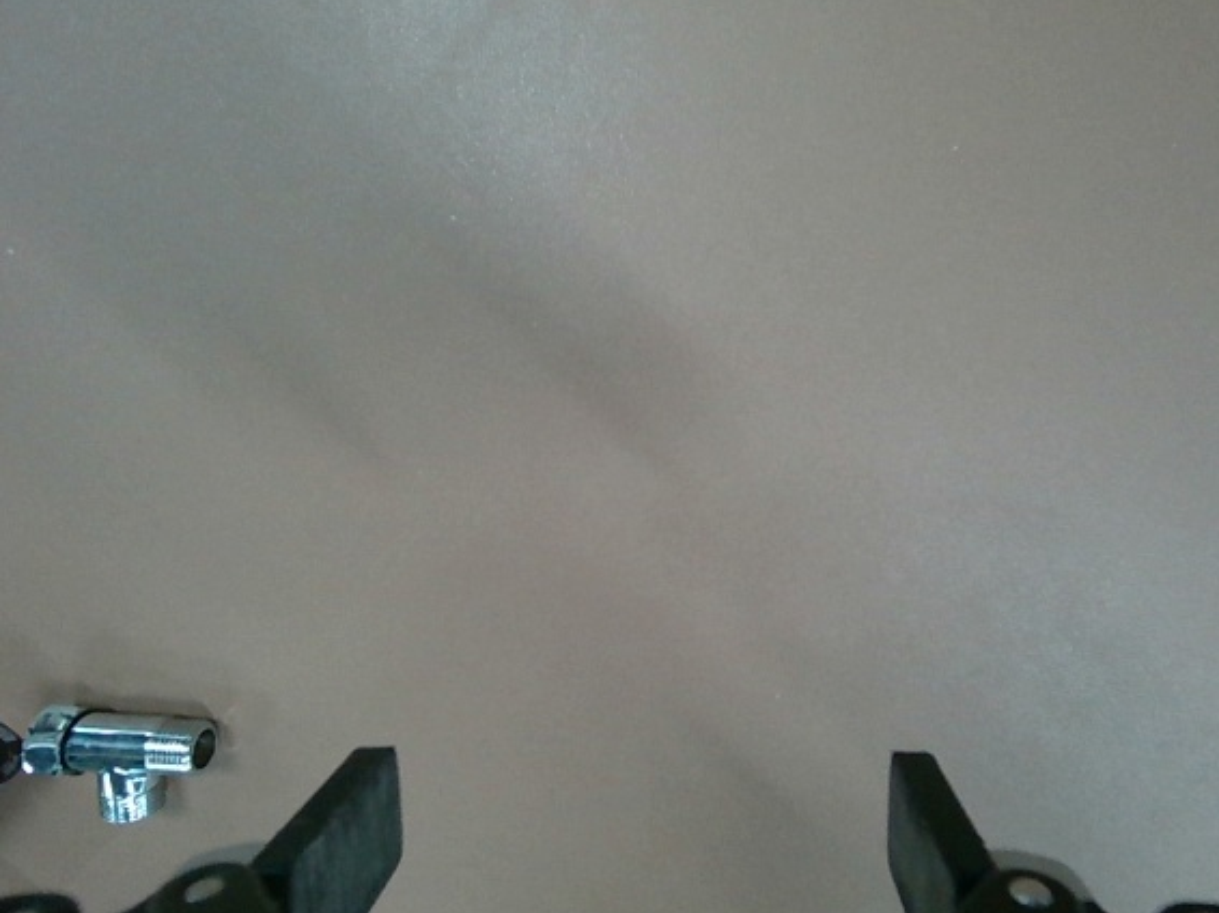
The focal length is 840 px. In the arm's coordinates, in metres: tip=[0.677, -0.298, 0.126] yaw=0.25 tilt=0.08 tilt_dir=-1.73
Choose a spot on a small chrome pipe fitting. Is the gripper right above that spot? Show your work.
Small chrome pipe fitting: at (132, 752)
Spot straight below the gripper: (677, 602)
Offset right in the picture ≈ -0.193 m
Offset up in the picture ≈ -0.050 m
Picture right, in the arm's axes = (cos(yaw), sin(yaw)) = (cos(0.25), sin(0.25)) = (0.969, 0.247)
Picture up, in the arm's axes = (-sin(yaw), cos(yaw)) = (-0.247, 0.969)
Move = offset right * picture right + offset up * picture up = -0.193 * (0.969, 0.247) + (-0.050) * (-0.247, 0.969) = (-0.175, -0.096) m
Goal = tip + move = (0.677, -0.298) + (-0.175, -0.096) = (0.502, -0.394) m
Length of the move = sqrt((-0.175)^2 + (-0.096)^2) = 0.200 m
Lined up (within 0.02 m)? 0.200 >= 0.02, so no
